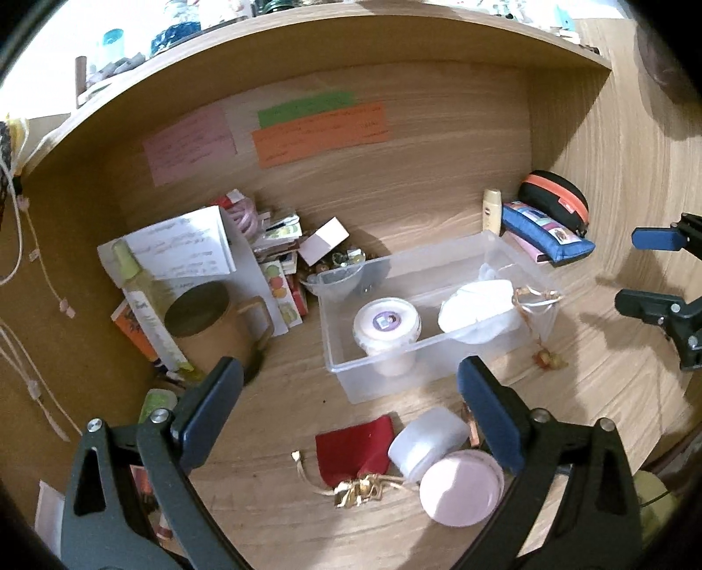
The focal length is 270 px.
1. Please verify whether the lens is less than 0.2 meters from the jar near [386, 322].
No
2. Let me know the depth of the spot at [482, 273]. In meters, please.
0.383
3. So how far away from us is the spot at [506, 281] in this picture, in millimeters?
269
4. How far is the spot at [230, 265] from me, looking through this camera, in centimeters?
24.9
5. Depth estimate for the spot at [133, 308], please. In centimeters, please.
28.2
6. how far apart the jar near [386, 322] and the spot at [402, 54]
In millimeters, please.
359
